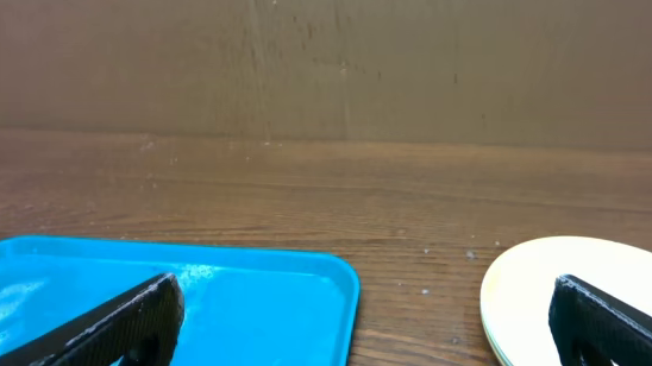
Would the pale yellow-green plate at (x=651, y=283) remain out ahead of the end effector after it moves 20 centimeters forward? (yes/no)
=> No
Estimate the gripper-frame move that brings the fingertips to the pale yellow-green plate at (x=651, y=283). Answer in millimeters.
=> Shift 233 millimeters to the right, 155 millimeters down and 170 millimeters forward.
